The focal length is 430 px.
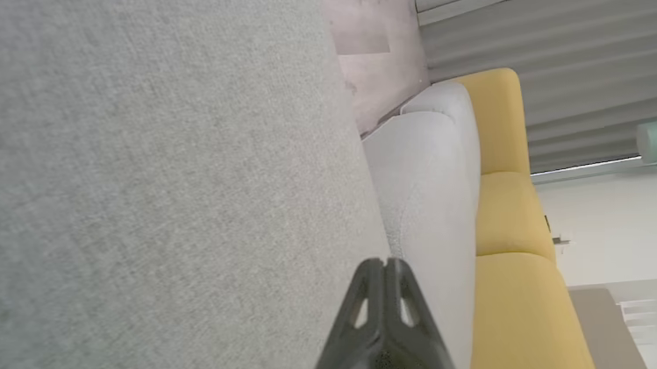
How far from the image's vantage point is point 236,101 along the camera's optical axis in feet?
0.70

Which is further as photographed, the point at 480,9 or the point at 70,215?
the point at 480,9

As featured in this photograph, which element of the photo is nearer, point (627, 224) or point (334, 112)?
point (334, 112)

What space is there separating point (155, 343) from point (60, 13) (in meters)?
0.11

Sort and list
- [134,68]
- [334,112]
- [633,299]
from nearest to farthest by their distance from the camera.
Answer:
1. [134,68]
2. [334,112]
3. [633,299]

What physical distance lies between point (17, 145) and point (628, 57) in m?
3.94

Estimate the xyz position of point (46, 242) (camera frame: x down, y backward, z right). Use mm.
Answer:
(16, -122, -76)

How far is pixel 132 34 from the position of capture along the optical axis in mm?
165

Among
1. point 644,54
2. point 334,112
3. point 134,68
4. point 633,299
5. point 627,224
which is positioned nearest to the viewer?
point 134,68

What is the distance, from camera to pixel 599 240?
2.15m

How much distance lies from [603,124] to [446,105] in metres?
2.25

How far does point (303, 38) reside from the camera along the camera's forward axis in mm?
306

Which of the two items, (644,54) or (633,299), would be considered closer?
(633,299)

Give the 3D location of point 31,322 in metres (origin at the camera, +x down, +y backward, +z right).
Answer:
(0.036, -0.114, -0.077)

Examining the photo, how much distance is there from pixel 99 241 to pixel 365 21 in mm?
1995

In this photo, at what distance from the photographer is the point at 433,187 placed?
0.88 m

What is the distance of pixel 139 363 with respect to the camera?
13.7 cm

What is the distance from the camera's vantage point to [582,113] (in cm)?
332.1

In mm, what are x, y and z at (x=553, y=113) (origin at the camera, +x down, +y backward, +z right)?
(-593, -3395, 1837)

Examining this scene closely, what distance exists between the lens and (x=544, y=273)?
57.90 inches

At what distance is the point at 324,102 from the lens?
0.32m

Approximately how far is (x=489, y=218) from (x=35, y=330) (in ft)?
6.82

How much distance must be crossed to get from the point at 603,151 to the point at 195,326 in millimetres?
3957
